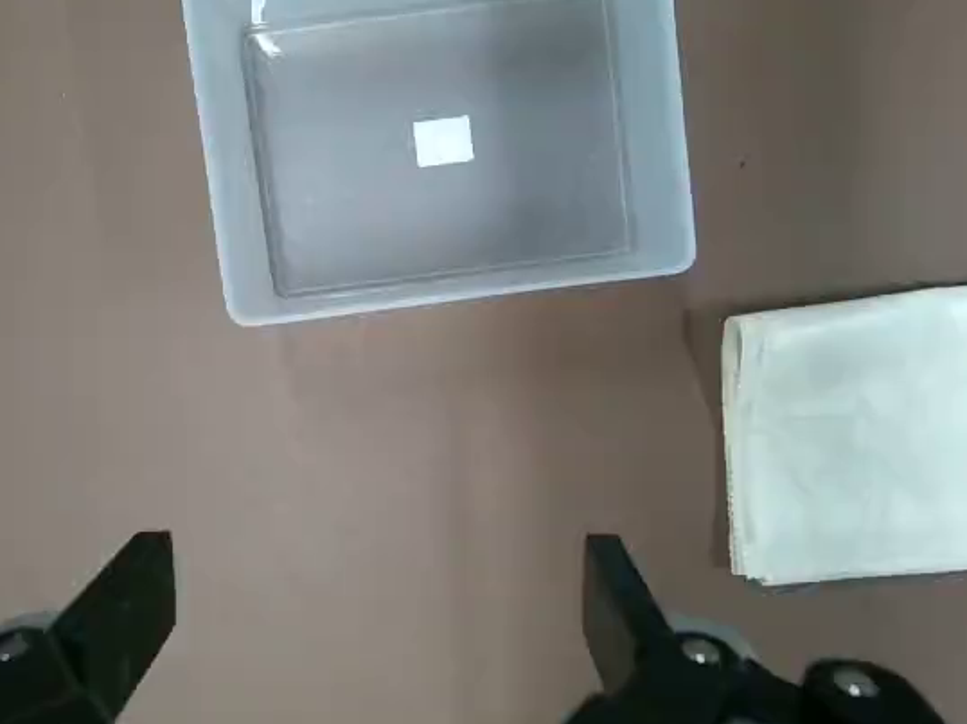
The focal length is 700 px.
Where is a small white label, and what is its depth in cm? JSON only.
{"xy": [443, 139], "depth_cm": 56.8}
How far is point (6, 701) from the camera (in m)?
0.083
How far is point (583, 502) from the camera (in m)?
0.589
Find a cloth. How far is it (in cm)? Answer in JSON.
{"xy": [858, 399], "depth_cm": 56.5}
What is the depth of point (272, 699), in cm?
60.6
